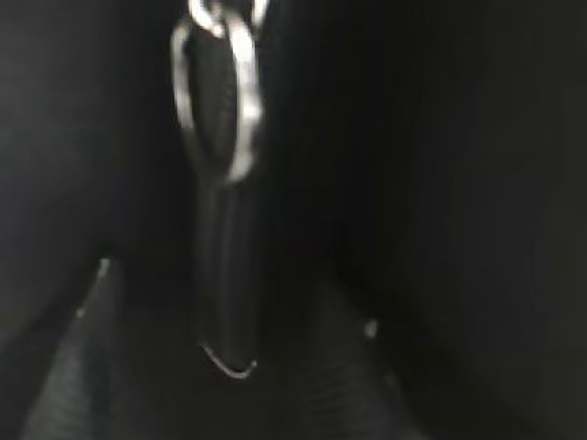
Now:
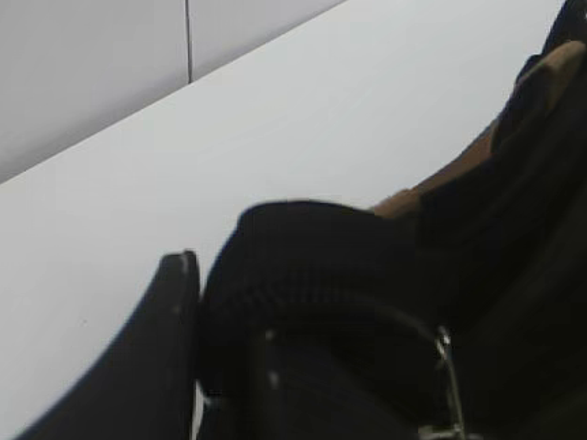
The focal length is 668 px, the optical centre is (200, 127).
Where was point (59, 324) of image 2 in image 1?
out of view
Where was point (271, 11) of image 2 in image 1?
out of view
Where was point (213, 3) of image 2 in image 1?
out of view
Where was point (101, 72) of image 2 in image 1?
out of view
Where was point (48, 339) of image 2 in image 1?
out of view
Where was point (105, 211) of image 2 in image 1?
out of view
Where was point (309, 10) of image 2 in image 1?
out of view
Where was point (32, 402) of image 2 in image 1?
out of view
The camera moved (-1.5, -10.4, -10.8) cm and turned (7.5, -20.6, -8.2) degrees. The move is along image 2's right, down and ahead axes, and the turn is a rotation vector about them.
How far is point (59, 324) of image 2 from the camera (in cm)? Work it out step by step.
In image 1: out of view, so can't triangulate
Depth by eye ≈ 38.4 cm
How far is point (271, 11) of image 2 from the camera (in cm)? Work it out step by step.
In image 1: out of view, so can't triangulate
Depth by eye ≈ 68.7 cm
